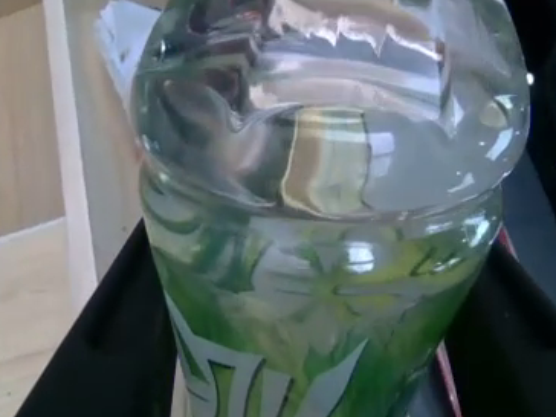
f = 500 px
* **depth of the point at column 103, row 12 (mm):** 454
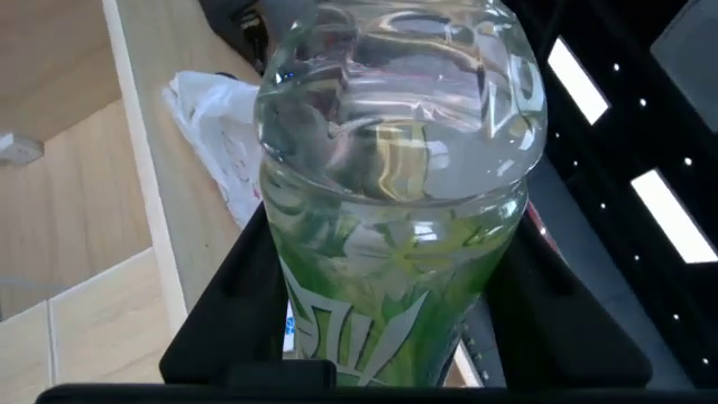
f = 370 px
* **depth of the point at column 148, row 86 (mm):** 392
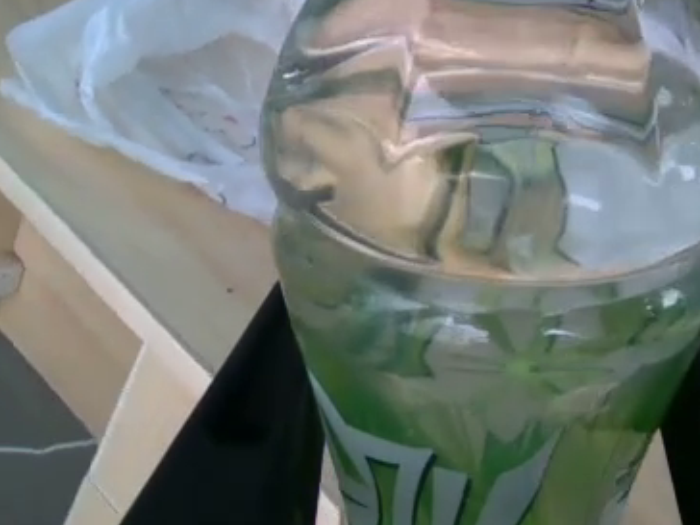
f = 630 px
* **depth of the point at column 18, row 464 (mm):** 1245
